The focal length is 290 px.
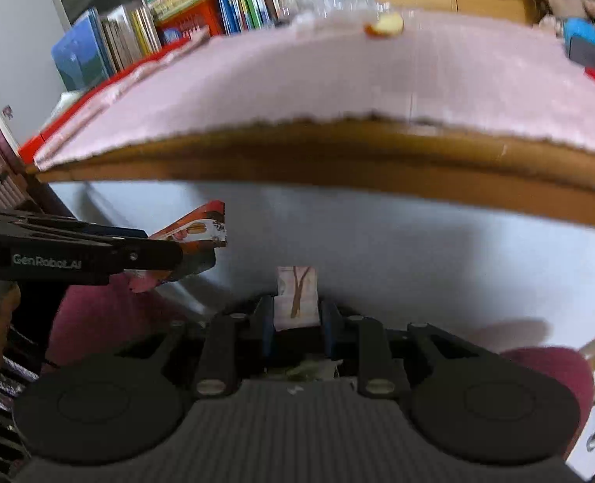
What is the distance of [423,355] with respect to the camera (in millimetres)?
68

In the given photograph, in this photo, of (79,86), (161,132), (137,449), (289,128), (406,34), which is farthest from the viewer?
(79,86)

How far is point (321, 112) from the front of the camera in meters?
0.16

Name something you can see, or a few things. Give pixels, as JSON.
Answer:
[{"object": "small clear wrapper", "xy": [295, 297]}]

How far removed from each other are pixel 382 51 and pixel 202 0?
670 mm

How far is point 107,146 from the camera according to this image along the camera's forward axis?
25.5 cm

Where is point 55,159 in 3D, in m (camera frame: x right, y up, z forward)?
(-0.372, 0.124, 0.316)

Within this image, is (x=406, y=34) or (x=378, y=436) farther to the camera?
(x=406, y=34)

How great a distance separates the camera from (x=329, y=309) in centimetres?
11.0

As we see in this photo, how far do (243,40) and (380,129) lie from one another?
510 millimetres

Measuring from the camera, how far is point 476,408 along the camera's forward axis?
44 millimetres

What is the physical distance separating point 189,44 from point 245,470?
33.20 inches

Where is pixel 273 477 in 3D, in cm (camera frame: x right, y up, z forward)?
(-0.4, -3.7, 3.4)

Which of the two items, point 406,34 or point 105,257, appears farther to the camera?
point 406,34

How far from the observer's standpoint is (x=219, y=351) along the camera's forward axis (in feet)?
0.23

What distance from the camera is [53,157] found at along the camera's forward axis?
32.7 centimetres

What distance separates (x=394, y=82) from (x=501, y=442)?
0.672ft

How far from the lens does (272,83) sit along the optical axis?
22.3cm
